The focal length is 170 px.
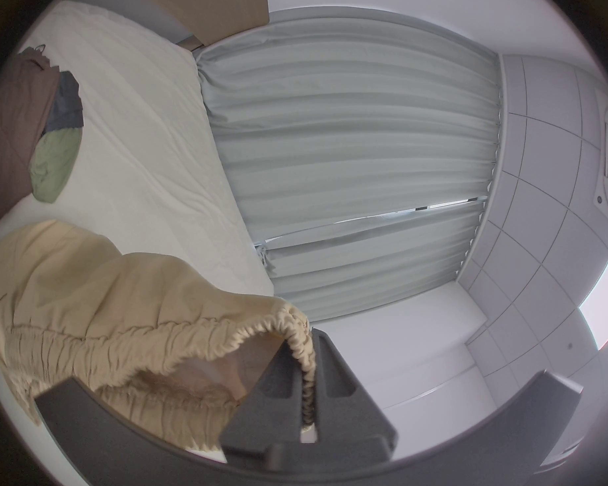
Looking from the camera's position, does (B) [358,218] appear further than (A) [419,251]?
No

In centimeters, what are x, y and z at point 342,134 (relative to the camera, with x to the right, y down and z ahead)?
(24.3, -68.0, 95.2)

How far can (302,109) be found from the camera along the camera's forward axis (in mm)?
846

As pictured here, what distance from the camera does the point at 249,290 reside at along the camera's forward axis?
3.403ft

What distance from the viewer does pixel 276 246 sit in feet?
4.660

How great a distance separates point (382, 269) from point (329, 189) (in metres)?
1.038

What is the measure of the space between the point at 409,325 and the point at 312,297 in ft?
4.360

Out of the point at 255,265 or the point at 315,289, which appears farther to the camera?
the point at 315,289

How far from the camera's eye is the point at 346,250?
1.450 metres

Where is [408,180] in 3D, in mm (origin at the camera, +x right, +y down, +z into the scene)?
(828, -494, 1174)

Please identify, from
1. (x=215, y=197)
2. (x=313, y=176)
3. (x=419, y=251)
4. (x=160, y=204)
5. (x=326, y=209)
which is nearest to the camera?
(x=160, y=204)

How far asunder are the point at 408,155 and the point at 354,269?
110.7cm

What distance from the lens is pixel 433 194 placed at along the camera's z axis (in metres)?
1.263

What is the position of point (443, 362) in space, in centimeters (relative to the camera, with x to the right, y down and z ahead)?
(194.8, 167.6, 165.0)

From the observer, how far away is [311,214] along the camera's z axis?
127.1cm

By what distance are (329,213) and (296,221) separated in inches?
10.14

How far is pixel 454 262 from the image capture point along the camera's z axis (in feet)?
5.991

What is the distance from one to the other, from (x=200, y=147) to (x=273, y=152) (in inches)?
17.76

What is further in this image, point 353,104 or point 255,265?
point 255,265

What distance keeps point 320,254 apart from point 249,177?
0.835 metres

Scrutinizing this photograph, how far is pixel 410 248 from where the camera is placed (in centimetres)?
153.9

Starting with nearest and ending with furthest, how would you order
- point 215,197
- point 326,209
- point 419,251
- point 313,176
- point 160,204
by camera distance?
point 160,204
point 215,197
point 313,176
point 326,209
point 419,251

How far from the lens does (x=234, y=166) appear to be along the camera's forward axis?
40.54 inches
